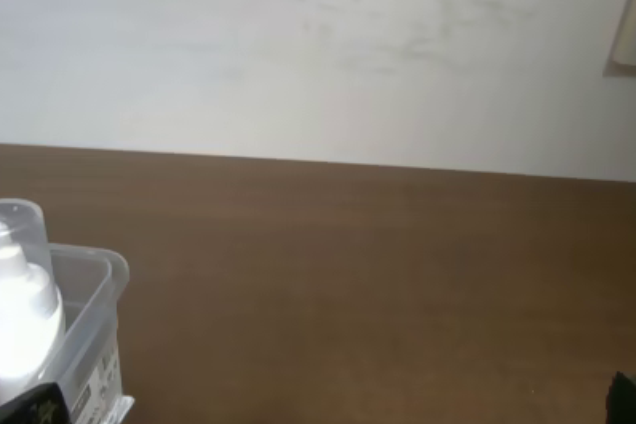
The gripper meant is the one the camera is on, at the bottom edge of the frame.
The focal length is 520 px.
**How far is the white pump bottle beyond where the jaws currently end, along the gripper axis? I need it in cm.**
9.8 centimetres.

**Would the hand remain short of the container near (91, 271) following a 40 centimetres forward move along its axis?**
No.

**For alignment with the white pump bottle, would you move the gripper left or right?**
Left.

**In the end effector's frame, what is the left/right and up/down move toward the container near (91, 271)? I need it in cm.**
Left 11.2 centimetres; down 5.6 centimetres.

